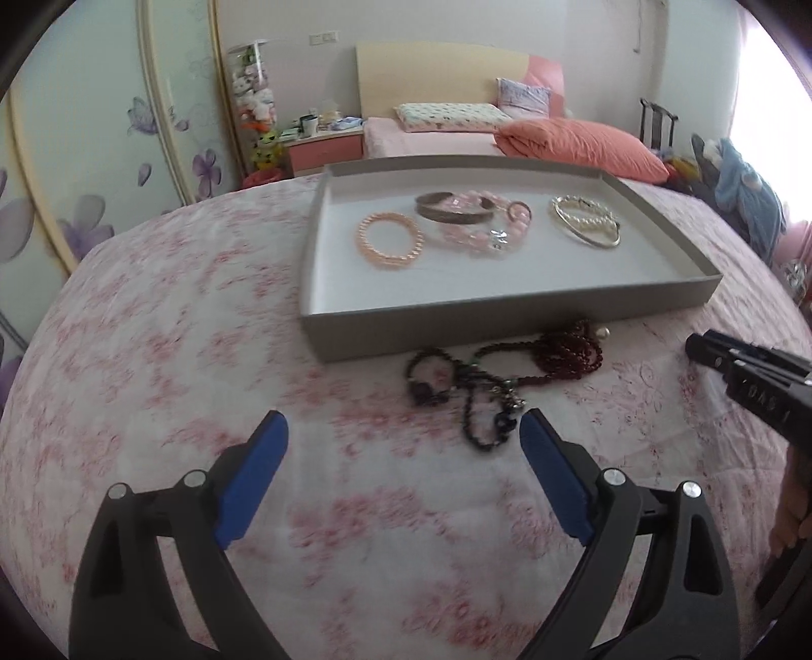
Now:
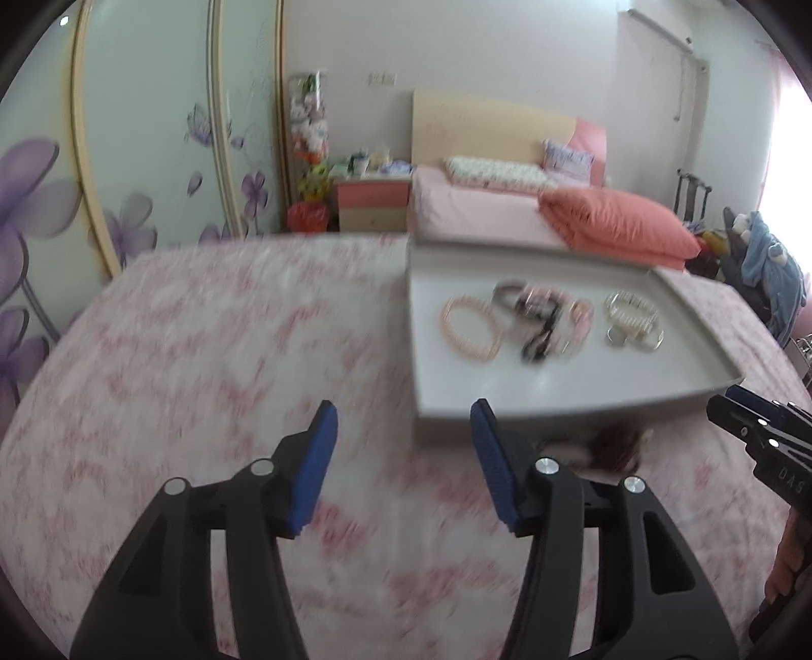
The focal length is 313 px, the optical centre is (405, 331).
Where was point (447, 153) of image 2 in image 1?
[398, 102]
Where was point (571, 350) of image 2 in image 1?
[507, 248]
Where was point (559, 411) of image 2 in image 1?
[473, 300]
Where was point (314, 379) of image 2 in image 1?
[228, 313]
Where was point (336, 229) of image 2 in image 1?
hidden
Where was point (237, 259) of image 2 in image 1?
[173, 225]
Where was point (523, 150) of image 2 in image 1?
[477, 91]
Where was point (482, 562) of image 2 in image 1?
[399, 492]
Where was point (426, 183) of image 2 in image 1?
[378, 132]
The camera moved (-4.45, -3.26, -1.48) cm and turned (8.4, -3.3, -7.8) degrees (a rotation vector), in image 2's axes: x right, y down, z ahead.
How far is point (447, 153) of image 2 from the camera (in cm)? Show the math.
Match in image 1: (398, 102)
Lens distortion: too large to triangulate
Depth by eye ≈ 183.6 cm
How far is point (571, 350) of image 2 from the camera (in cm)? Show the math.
Match in image 1: (507, 248)
Lens distortion: too large to triangulate
Depth by eye ≈ 23.5 cm
